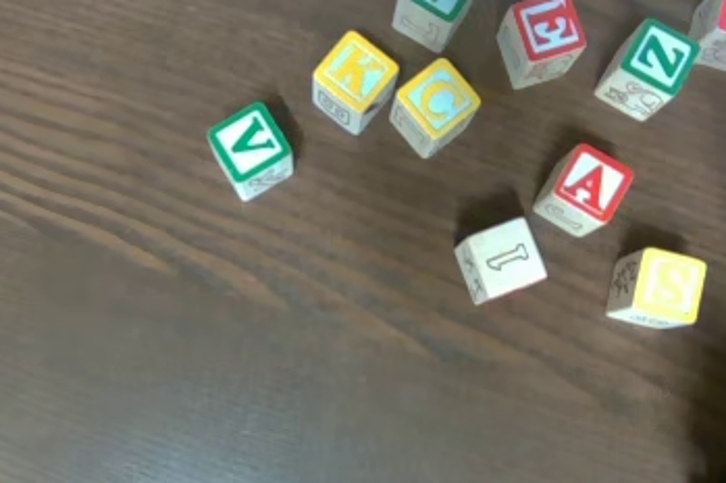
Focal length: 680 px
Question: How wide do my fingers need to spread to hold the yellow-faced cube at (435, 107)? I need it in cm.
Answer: The physical width of the yellow-faced cube at (435, 107) comes out to 3.7 cm.

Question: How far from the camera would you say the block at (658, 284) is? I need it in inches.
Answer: Looking through the camera, the block at (658, 284) is about 12.1 in away.

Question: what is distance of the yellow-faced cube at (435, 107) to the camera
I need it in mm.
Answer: The yellow-faced cube at (435, 107) appears at a camera distance of 314 mm.

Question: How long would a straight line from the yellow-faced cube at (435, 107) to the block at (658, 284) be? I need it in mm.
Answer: The block at (658, 284) lies at a distance from the yellow-faced cube at (435, 107) of about 130 mm.

